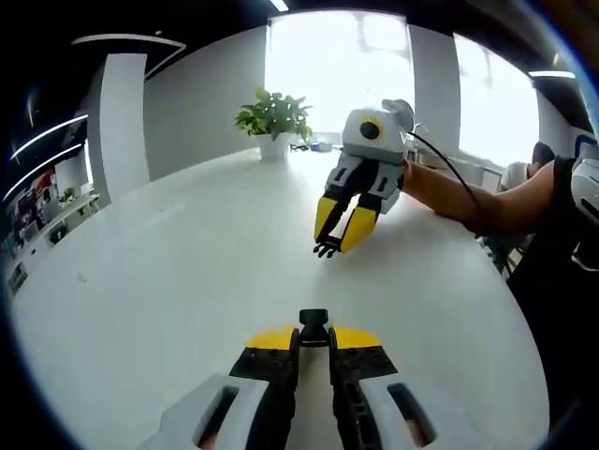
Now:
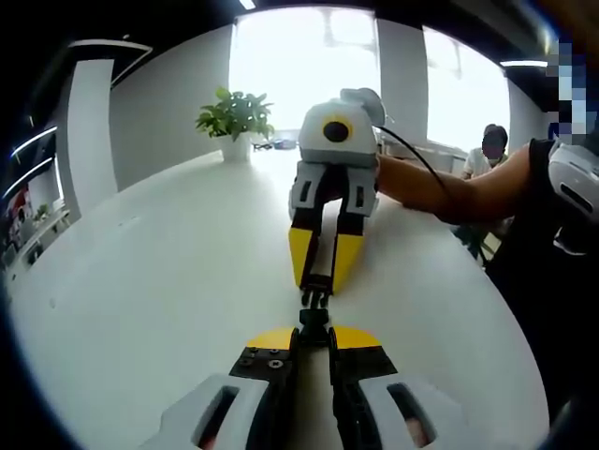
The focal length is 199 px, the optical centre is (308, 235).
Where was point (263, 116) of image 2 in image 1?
[302, 118]
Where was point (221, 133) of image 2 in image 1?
[260, 132]
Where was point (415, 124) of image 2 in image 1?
[447, 133]
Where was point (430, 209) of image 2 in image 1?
[459, 218]
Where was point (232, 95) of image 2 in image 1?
[271, 95]
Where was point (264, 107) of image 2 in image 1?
[303, 109]
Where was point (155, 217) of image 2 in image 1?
[196, 205]
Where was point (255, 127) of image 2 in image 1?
[294, 129]
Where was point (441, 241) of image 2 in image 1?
[463, 247]
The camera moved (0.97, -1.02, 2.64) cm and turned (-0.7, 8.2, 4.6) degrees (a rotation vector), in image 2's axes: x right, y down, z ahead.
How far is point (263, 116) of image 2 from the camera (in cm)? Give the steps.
Match in image 1: (302, 118)
Lens distortion: too large to triangulate
Estimated depth ≈ 75.1 cm
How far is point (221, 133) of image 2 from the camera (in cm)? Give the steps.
Match in image 1: (260, 132)
Lens distortion: too large to triangulate
Estimated depth ≈ 75.8 cm
